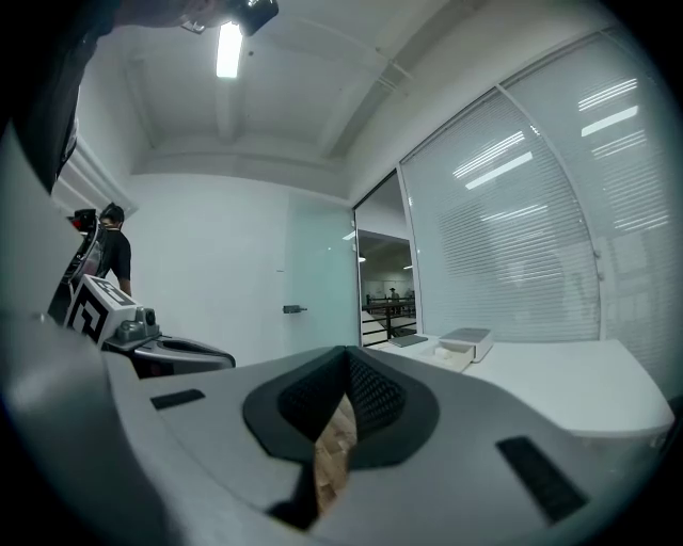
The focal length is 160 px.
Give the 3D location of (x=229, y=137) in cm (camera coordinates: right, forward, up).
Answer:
(-160.9, 159.1, 185.2)

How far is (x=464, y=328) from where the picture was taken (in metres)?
0.735

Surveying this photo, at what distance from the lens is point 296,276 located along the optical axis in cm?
160.6

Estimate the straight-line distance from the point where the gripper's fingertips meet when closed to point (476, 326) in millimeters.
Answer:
1015

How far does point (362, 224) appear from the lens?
2340 mm

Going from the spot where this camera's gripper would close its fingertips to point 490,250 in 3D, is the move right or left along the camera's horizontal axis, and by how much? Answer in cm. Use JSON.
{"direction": "right", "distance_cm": 79.8}

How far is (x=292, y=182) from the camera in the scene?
6.284 ft

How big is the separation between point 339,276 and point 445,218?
122.3 cm

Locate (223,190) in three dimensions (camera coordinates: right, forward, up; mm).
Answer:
(-1332, 1427, 862)

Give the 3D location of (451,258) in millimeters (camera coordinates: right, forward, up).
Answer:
(683, 909, 62)

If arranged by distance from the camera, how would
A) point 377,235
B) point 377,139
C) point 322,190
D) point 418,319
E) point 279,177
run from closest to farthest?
point 418,319 → point 377,139 → point 279,177 → point 322,190 → point 377,235

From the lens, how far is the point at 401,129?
4.059ft

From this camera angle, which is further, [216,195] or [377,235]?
[377,235]

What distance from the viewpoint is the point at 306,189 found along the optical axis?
1.976 metres

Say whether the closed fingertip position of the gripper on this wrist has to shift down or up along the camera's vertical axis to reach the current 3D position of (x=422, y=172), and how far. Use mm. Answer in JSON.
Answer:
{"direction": "up", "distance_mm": 833}

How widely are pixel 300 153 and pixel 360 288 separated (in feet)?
7.057

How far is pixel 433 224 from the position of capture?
1037 millimetres

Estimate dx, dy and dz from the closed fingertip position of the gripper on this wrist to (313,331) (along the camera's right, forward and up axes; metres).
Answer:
(-0.313, 1.471, -0.595)

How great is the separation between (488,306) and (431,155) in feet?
3.766

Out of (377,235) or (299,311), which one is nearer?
(299,311)

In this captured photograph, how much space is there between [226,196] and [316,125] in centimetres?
159.4

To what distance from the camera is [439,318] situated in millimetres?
957

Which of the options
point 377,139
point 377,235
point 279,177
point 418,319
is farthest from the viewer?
point 377,235

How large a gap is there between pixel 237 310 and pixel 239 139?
2.294m

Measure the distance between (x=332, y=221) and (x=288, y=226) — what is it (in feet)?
1.760

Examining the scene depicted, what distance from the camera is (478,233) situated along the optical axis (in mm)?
751
